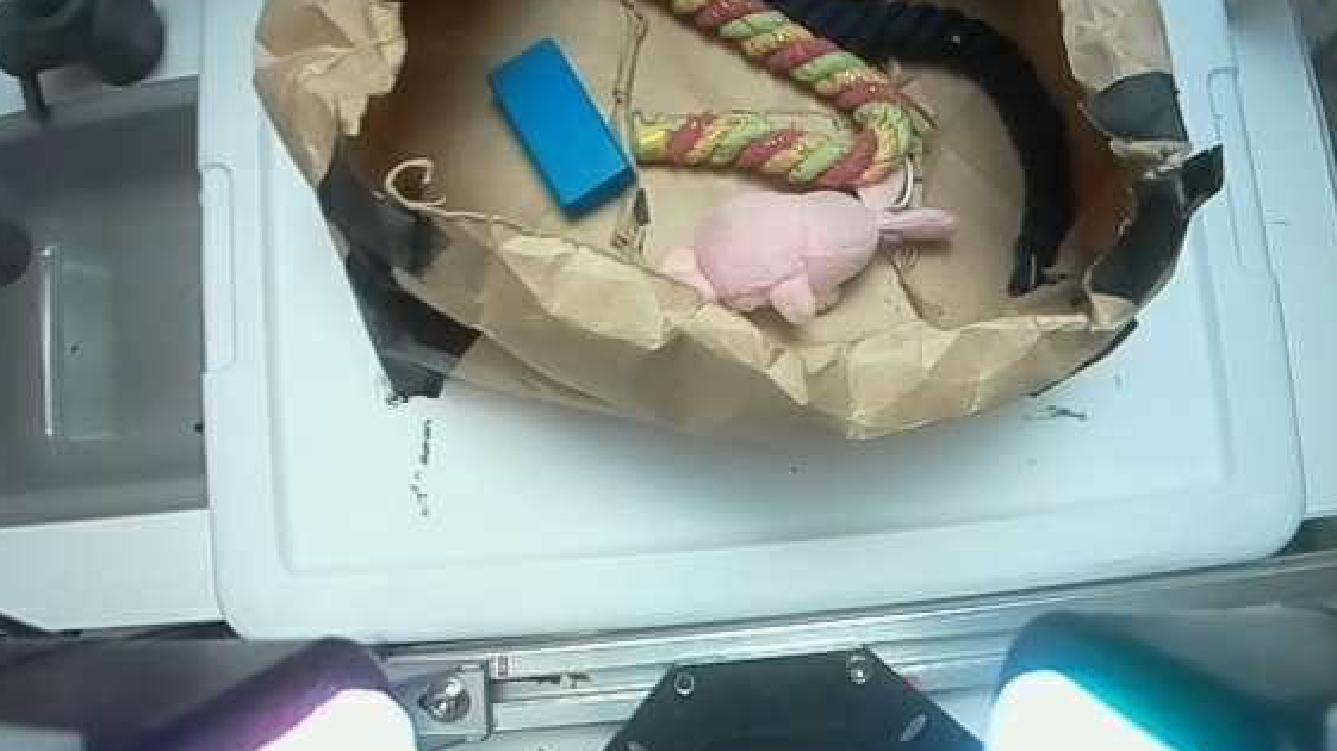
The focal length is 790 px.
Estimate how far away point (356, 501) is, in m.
0.292
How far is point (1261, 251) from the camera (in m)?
0.297
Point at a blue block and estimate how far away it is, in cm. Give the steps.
Pixel: (563, 125)
Edge pixels: (526, 150), (597, 107)
Span in the image = sqrt((597 - 526)^2 + (150 - 107)^2) = 83 px
True span: about 3.1 cm
Distance = focal length * true span / span in the image = 790 * 3.1 / 83 = 29.5 cm
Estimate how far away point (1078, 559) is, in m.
0.288
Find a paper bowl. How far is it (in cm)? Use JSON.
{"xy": [666, 339], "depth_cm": 19.2}
